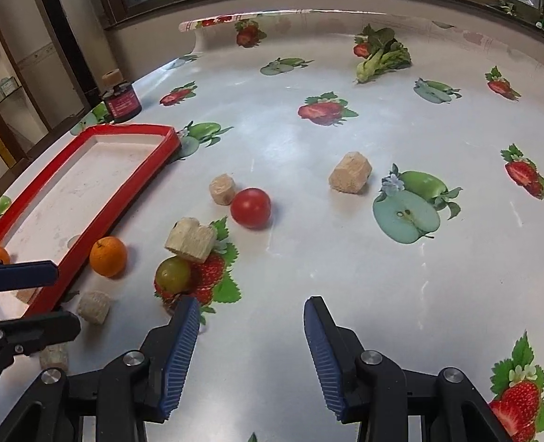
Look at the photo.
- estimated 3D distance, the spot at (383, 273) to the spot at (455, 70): 45.5 centimeters.
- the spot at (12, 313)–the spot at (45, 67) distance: 223.3 centimeters.
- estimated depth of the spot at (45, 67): 142.6 centimeters.
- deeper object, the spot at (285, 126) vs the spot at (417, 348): The spot at (285, 126).
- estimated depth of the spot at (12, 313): 20.5 centimeters.
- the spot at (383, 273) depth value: 19.6 centimeters.
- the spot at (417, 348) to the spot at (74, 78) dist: 221.3 centimeters.
